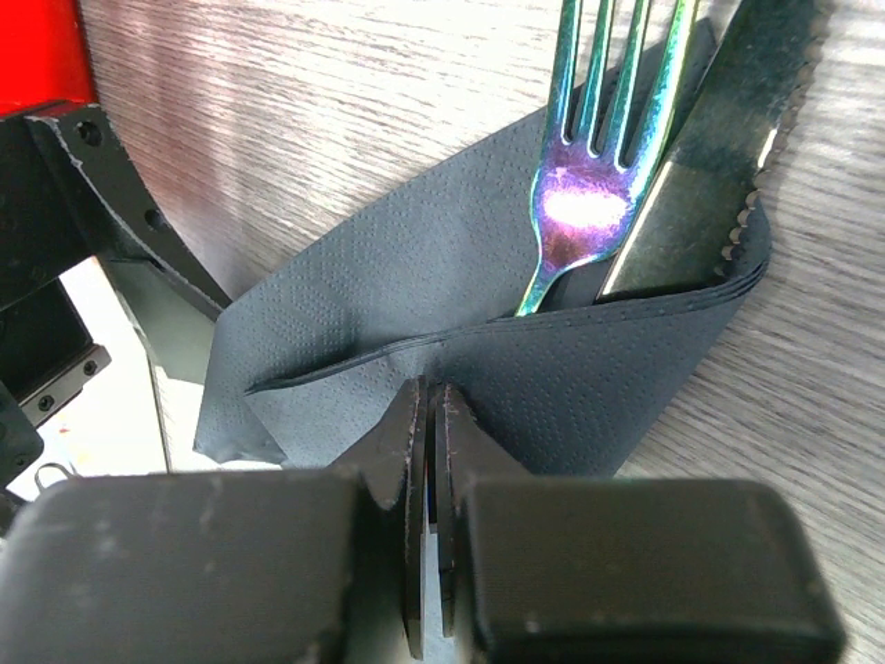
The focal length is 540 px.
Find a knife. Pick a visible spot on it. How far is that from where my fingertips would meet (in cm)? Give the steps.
Where the fingertips would meet: at (434, 397), depth ≈ 14.9 cm
Knife: at (683, 241), depth ≈ 9.2 cm
Forward = object depth - fingertip depth = 9.2 - 14.9 = -5.7 cm
Right of the fingertips ≈ 4.4 cm
Down from the fingertips ≈ -3.3 cm
Total distance = sqrt(forward^2 + right^2 + down^2) = sqrt((-5.7)^2 + 4.4^2 + (-3.3)^2) = 7.9 cm
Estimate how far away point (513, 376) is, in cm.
12.0
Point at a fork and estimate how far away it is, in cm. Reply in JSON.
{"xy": [588, 194], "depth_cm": 10.2}
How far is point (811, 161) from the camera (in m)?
0.08
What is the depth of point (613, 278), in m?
0.10
